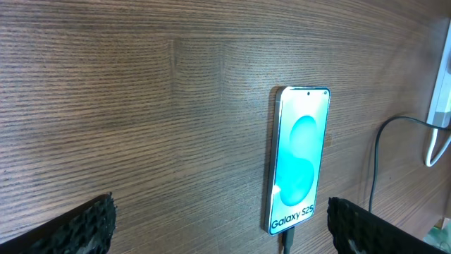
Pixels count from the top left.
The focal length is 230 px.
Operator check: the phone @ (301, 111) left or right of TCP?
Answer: right
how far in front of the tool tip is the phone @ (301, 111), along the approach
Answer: 122 mm
